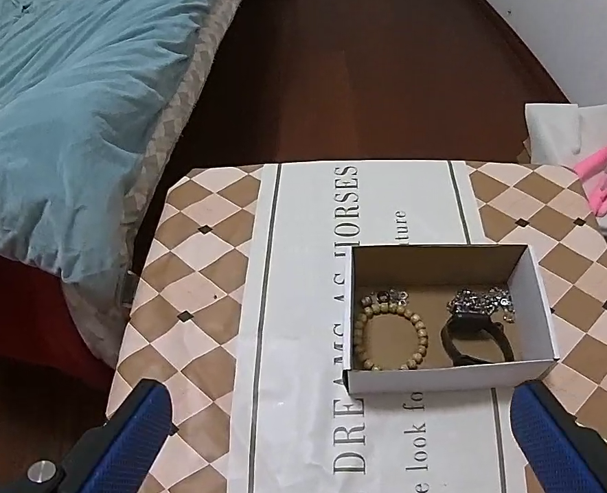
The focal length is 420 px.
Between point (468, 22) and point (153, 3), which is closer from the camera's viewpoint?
point (153, 3)

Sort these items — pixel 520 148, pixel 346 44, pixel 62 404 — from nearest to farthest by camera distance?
pixel 62 404 → pixel 520 148 → pixel 346 44

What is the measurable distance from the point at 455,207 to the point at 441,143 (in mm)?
799

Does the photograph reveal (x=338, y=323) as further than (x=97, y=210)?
No

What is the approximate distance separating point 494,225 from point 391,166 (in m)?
0.15

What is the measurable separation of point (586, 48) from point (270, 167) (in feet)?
3.69

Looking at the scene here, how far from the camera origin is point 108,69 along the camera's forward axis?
21.52 inches

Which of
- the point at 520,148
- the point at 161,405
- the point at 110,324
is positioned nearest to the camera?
the point at 161,405

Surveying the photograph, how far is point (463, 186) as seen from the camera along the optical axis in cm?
50.4

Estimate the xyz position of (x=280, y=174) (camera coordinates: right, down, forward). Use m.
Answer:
(-0.031, -0.094, 0.547)

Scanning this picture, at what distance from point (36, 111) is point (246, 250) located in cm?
34.0

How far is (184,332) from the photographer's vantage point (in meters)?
0.42

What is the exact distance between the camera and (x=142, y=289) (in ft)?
1.52

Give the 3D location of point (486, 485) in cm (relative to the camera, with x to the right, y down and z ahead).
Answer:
(15.7, 21.0, 30.1)

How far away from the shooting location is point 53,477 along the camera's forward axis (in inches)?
2.62

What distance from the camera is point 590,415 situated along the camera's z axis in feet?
1.04

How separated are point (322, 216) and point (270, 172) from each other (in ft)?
0.35

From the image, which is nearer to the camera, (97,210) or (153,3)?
(97,210)

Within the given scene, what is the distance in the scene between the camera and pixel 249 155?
1.24m

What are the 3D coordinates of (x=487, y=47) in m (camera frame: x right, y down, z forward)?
(0.776, -0.875, 1.556)

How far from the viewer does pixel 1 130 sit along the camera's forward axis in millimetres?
424

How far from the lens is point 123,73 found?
55.6cm
